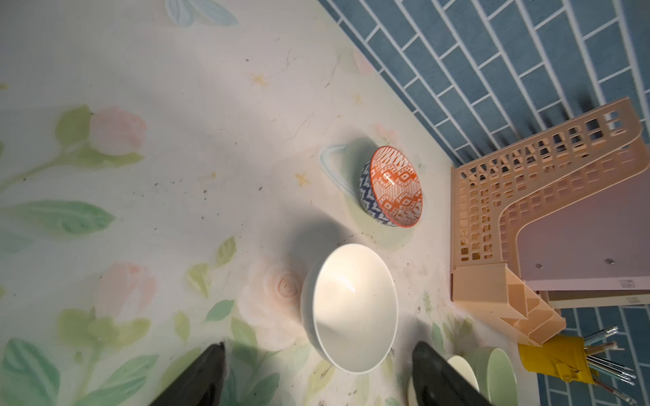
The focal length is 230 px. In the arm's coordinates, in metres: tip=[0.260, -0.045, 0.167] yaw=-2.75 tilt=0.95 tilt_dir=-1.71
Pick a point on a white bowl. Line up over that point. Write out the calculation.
White bowl: pixel (348, 298)
Going straight down, the gripper lands at: (221, 316)
Error right in the picture: about 0.151 m
Error up in the picture: about 0.014 m
Picture right, in the arm's axes = (cos(yaw), sin(yaw)) = (cos(-2.75), sin(-2.75)) = (-0.924, -0.382)
Picture up, in the arm's axes = (-sin(yaw), cos(yaw)) = (0.382, -0.924)
Move = error right * picture right + error up * picture up = 0.151 * (-0.924, -0.382) + 0.014 * (0.382, -0.924) = (-0.134, -0.071) m
Goal = tip + move = (0.260, -0.045) + (-0.134, -0.071) = (0.126, -0.116) m
Distance to move = sqrt((-0.134)^2 + (-0.071)^2) = 0.152 m
Lined up already (within 0.02 m)? 0.152 >= 0.02, so no
